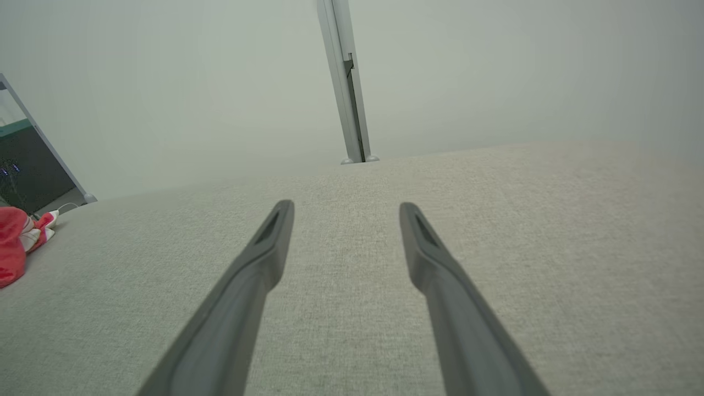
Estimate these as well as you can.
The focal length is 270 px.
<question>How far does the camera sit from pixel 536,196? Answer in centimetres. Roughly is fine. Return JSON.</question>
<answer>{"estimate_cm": 28}</answer>
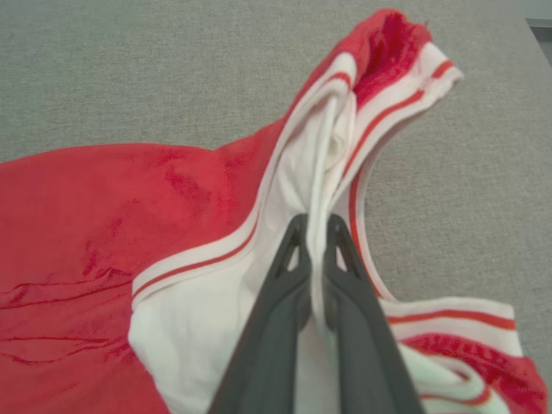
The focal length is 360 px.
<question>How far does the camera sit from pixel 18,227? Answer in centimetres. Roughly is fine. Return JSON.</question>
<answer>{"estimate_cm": 20}</answer>
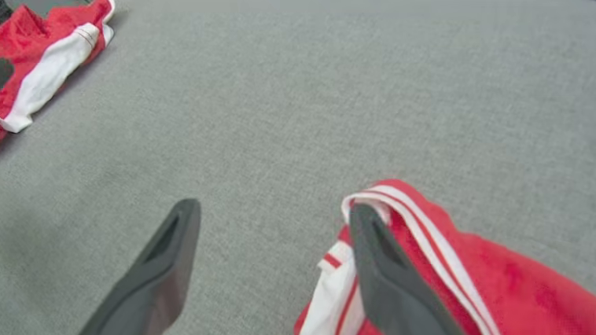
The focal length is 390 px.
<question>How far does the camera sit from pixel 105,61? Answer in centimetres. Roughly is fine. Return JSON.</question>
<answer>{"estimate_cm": 39}</answer>
